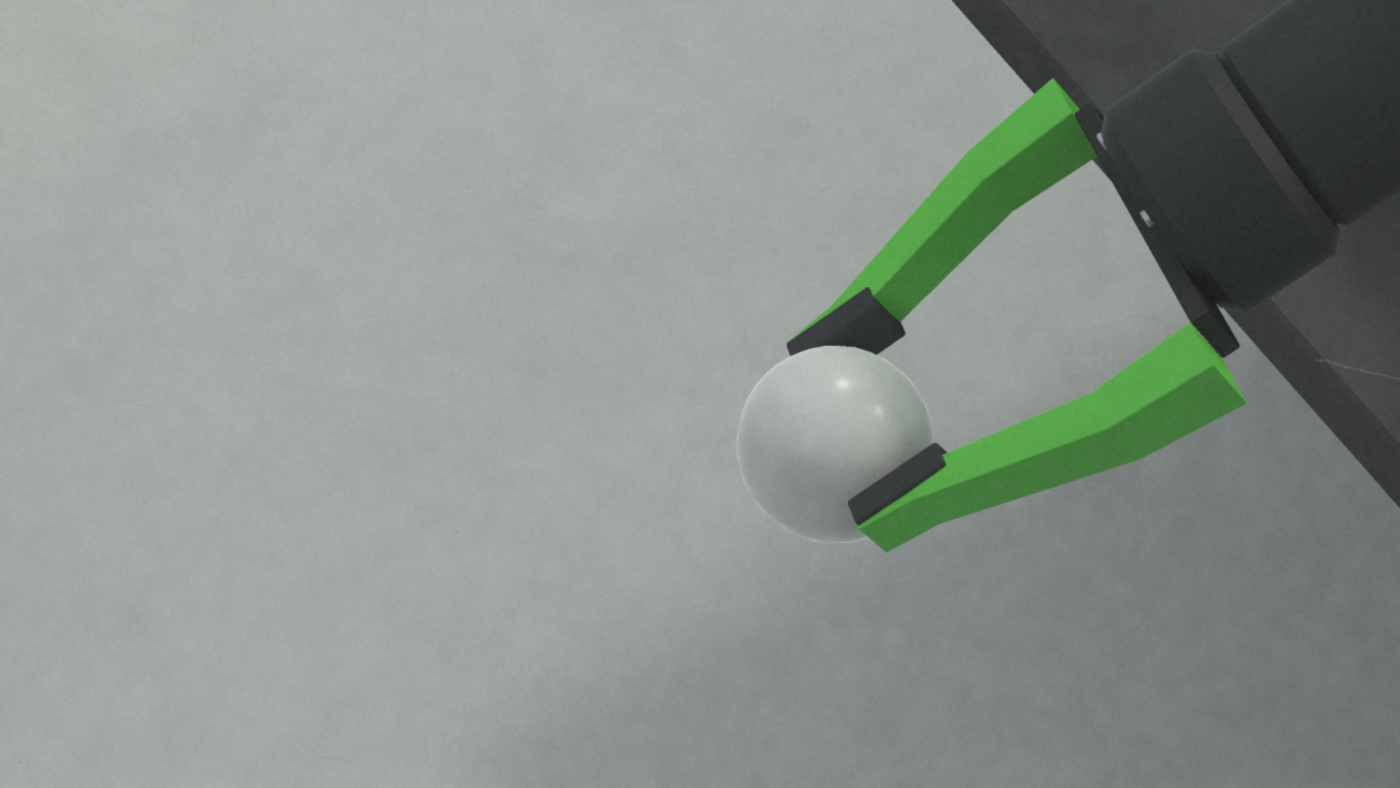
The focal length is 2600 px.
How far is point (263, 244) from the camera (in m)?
1.761
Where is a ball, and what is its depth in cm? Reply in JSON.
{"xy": [827, 437], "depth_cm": 72.0}
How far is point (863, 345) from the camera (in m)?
0.763
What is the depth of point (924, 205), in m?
0.763
